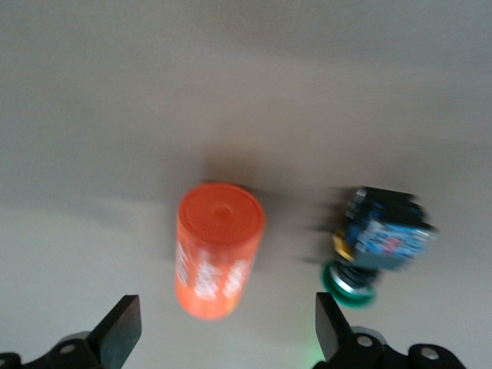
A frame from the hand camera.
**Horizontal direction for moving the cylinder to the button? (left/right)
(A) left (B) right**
(B)

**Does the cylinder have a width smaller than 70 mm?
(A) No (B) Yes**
(B)

